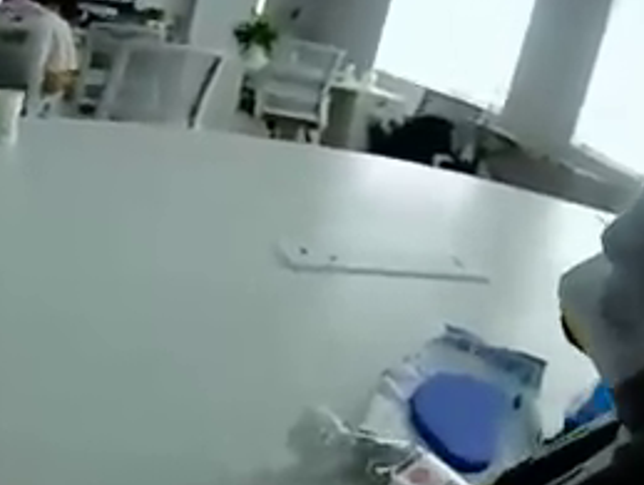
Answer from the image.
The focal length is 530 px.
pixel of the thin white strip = (376, 267)
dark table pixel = not in frame
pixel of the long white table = (152, 349)
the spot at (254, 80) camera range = 3.2 m
